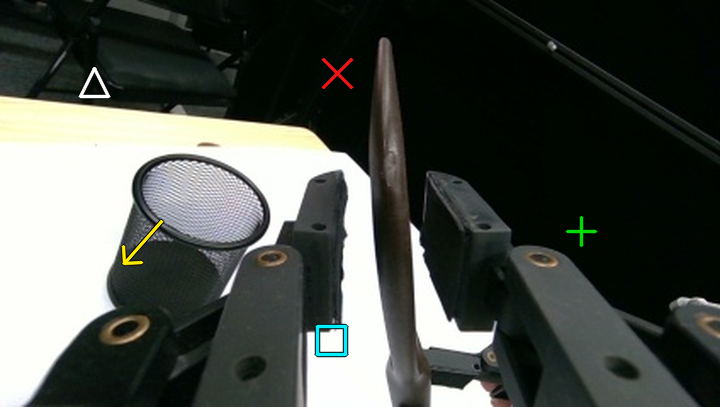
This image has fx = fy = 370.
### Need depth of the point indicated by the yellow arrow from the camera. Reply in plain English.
From the lens, the point indicated by the yellow arrow is about 9.7 in away.

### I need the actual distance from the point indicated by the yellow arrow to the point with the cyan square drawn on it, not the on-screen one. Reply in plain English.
As the crow flies, the point indicated by the yellow arrow to the point with the cyan square drawn on it is 7.4 in.

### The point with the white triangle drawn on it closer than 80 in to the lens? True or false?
true

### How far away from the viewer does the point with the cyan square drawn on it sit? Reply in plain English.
Seen from the camera, the point with the cyan square drawn on it lies at a depth of 13.6 in.

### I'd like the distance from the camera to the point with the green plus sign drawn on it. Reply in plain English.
Looking through the camera, the point with the green plus sign drawn on it is about 40.2 in away.

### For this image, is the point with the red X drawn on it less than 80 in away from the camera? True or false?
true

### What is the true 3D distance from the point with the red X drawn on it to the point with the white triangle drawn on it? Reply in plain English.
The estimated distance from the point with the white triangle drawn on it to the point with the red X drawn on it is 31.6 in.

